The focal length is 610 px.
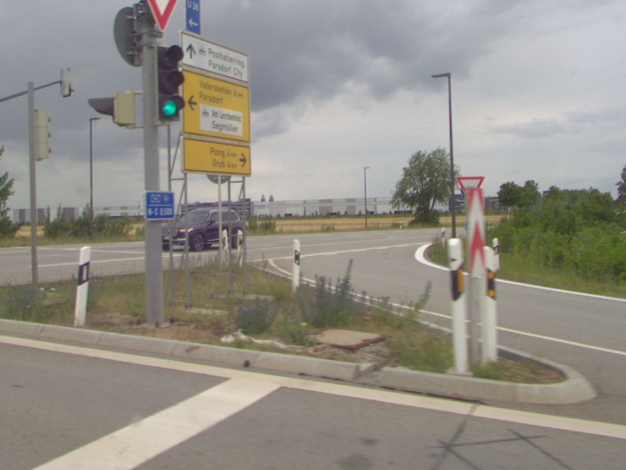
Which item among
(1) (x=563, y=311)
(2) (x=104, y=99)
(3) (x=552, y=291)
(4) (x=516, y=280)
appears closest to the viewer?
(2) (x=104, y=99)

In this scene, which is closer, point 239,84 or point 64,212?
point 239,84

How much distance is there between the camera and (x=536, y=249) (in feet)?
72.6

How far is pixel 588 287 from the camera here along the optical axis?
15231mm

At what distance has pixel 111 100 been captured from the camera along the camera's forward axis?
7418mm

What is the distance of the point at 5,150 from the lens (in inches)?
1429

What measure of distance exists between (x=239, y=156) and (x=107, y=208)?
1343 inches

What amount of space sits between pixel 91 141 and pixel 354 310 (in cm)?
2952

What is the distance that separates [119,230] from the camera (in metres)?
43.6

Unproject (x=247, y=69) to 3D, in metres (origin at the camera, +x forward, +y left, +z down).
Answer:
(11.63, 1.28, -3.07)

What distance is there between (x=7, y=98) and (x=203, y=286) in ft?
51.1

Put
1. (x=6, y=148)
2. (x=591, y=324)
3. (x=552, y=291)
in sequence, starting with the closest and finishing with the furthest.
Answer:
(x=591, y=324)
(x=552, y=291)
(x=6, y=148)

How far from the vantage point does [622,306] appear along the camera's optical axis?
478 inches

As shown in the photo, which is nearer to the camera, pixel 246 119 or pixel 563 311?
pixel 563 311

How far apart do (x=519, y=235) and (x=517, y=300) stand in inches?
698

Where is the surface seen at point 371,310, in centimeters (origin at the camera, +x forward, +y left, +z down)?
(922, -81, 104)

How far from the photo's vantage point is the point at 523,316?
963cm

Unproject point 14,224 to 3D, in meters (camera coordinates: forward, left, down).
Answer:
(36.58, 18.81, -0.56)

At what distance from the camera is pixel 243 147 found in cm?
1148

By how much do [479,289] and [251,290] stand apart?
6249 mm

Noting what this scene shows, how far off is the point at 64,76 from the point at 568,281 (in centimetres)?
1786

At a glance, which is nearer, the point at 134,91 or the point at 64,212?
the point at 134,91

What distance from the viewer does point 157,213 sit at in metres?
7.54
